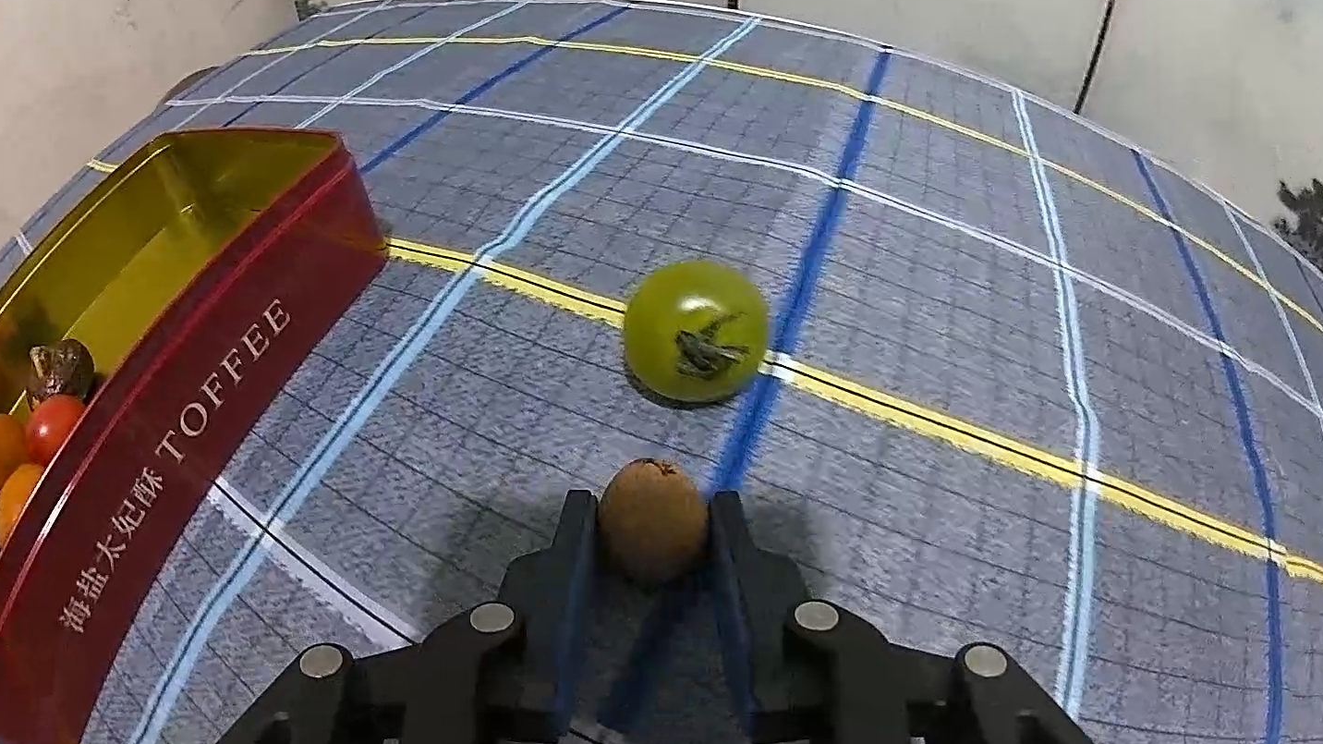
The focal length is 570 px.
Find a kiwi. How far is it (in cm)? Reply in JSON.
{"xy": [655, 518], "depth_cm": 10.8}
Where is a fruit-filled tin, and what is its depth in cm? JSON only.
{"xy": [184, 327], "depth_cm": 11.3}
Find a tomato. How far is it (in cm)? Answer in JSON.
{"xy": [697, 332], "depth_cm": 13.0}
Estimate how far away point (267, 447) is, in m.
0.14
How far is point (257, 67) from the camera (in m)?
0.40
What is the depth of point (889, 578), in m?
0.12
